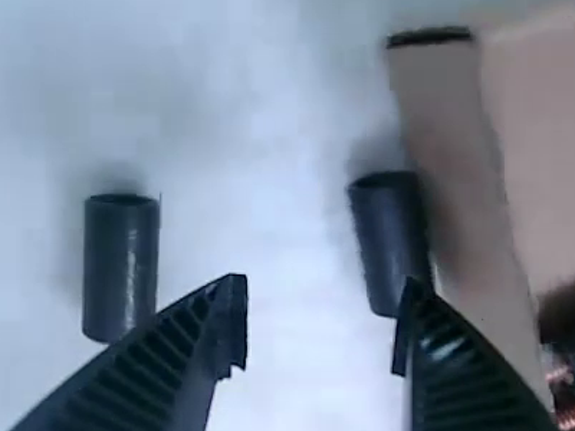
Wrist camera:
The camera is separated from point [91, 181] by 16 cm.
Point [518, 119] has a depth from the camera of 17 cm.
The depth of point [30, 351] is 17 cm.
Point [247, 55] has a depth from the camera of 16 cm.
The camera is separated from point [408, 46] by 15 cm.
